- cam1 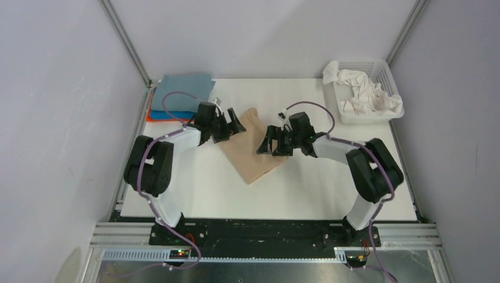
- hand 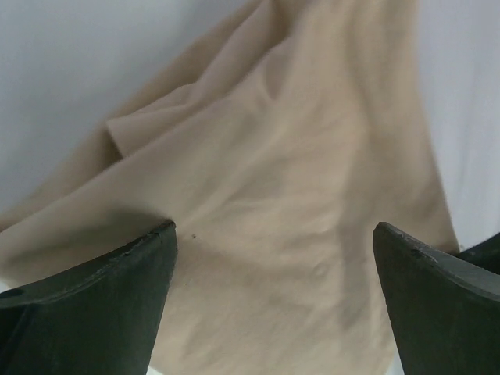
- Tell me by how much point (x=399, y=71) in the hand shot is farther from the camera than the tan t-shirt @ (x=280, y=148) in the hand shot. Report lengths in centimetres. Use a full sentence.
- Taking the tan t-shirt @ (x=280, y=148) in the hand shot as the reference, point (x=399, y=71) in the hand shot is farther away by 3.6 cm.
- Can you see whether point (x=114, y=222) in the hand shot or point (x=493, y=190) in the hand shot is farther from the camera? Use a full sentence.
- Comparing point (x=114, y=222) in the hand shot with point (x=493, y=190) in the hand shot, the object at greater depth is point (x=493, y=190) in the hand shot.
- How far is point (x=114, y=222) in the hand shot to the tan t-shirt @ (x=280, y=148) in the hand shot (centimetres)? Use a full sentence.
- Point (x=114, y=222) in the hand shot and the tan t-shirt @ (x=280, y=148) in the hand shot are 9.3 cm apart.
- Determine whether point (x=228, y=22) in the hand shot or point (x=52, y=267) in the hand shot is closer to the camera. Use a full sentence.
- Point (x=228, y=22) in the hand shot and point (x=52, y=267) in the hand shot differ in depth, and the closer of them is point (x=52, y=267) in the hand shot.
